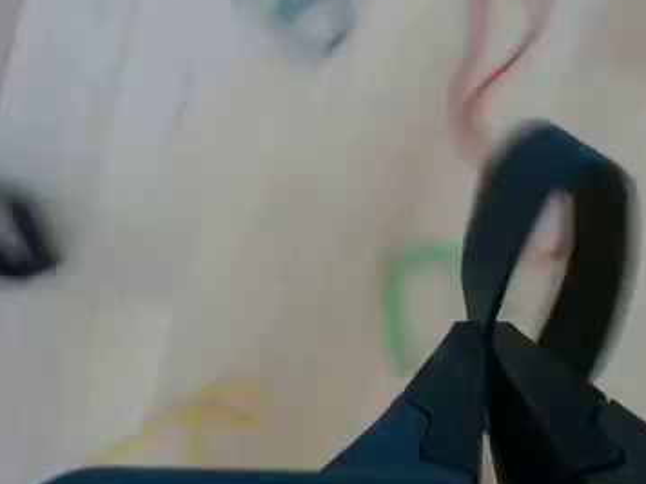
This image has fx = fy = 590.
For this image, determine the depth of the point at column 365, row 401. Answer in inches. 10.9 inches
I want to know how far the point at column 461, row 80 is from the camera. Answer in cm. 25.8 centimetres
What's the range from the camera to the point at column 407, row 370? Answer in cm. 27.4 centimetres
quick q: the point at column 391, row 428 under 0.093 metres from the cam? yes
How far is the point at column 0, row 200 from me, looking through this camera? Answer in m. 0.279 metres
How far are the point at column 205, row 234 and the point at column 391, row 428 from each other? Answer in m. 0.218 metres
